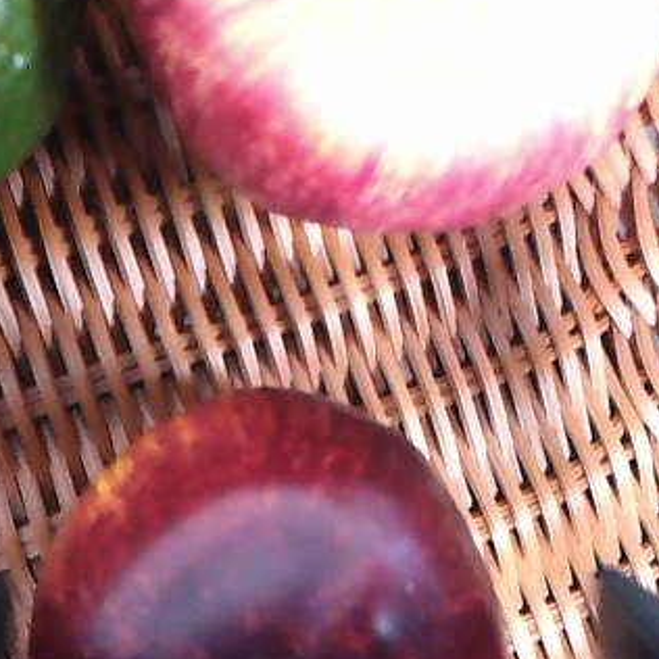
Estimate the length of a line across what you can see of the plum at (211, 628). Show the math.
Physical size: about 5.4 cm
Endpoints: (32, 628), (501, 628)
Size in pixels = 501 - 32 = 469 px
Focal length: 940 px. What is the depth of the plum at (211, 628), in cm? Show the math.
Distance = focal length * physical size / size in pixels = 940 * 5.4 / 469 = 10.8 cm
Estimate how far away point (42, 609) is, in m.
0.110
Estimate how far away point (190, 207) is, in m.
0.159
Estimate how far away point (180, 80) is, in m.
0.106
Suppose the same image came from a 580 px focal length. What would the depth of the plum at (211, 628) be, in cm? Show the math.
Distance = focal length * physical size / size in pixels = 580 * 5.4 / 469 = 6.7 cm
